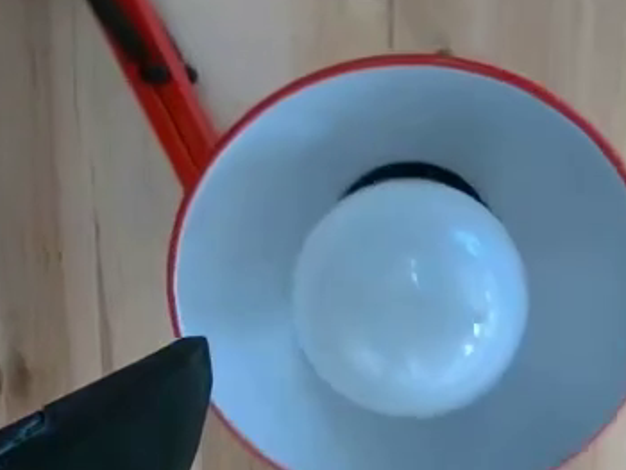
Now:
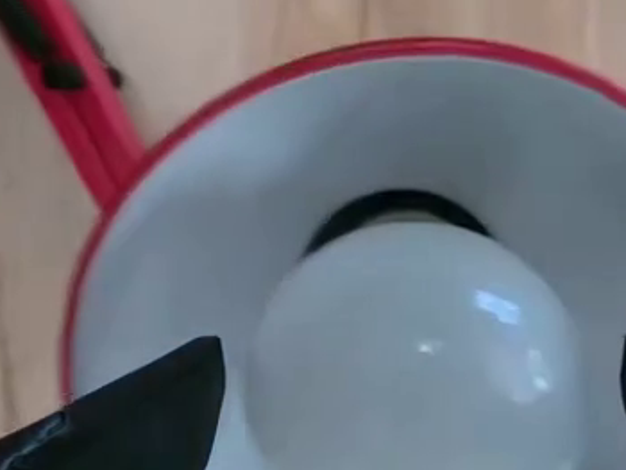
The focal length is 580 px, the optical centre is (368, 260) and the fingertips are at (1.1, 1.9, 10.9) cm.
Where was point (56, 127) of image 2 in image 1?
[147, 114]
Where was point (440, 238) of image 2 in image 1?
[431, 195]
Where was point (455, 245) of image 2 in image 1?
[442, 201]
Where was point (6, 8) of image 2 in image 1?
[112, 21]
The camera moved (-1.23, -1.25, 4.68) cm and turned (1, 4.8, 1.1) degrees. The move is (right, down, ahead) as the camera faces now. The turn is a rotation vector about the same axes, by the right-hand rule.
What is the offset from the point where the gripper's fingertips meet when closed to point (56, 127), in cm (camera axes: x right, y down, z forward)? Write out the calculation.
Same point in image 1: (147, 114)
Lens distortion: small
Without the rotation = (147, 114) rotated by (-1, -4.8, -1.1) degrees = (88, 124)
Parallax in x = 88 - 56 = 32 px
Pixels from centre = 88 - 368 = -280 px
Depth = (focal length * move right - pixels from centre * move ahead) / parallax = (580 * (-1.23) - (-280) * 4.68) / 32 = (-713.4 - (-1310.4)) / 32 = 597 / 32 = 18.7 cm
Right of the camera = (x - centre x) * depth / focal length = (56 - 368) * 18.7 / 580 = -10.1 cm
Down from the camera = (y - centre y) * depth / focal length = (127 - 260) * 18.7 / 580 = -4.3 cm
Offset = (right, down, depth) - fingertips = (-10.1, -4.3, 18.7) - (1.1, 1.9, 10.9) = (-11.2, -6.2, 7.8) cm
Between the fingers? no
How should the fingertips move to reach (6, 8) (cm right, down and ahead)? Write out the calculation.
Same point in image 1: (112, 21)
Lens distortion: small
Without the rotation = (112, 21) rotated by (-1, -4.8, -1.1) degrees = (49, 29)
Parallax in x = 49 - 6 = 43 px
Pixels from centre = 49 - 368 = -319 px
Depth = (focal length * move right - pixels from centre * move ahead) / parallax = (580 * (-1.23) - (-319) * 4.68) / 43 = (-713.4 - (-1492.92)) / 43 = 779.52 / 43 = 18.1 cm
Right of the camera: about -11.5 cm
Down from the camera: about -8.0 cm
Offset = (right, down, depth) - fingertips = (-11.5, -8.0, 18.1) - (1.1, 1.9, 10.9) = (-12.6, -9.9, 7.2) cm
Between the fingers? no
